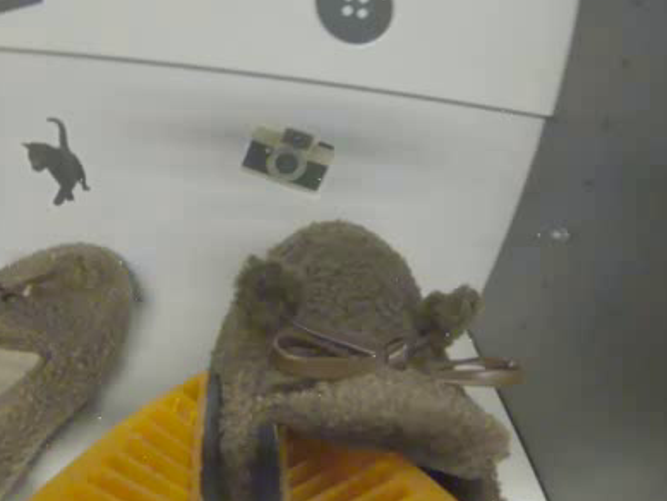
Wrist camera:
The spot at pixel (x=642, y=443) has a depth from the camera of 0.189 meters.
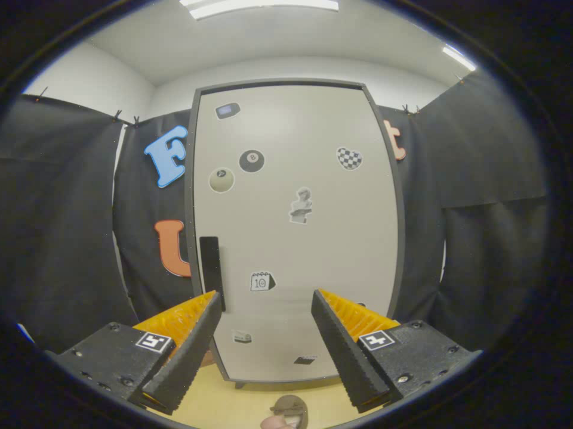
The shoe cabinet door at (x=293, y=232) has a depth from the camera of 0.291 meters.
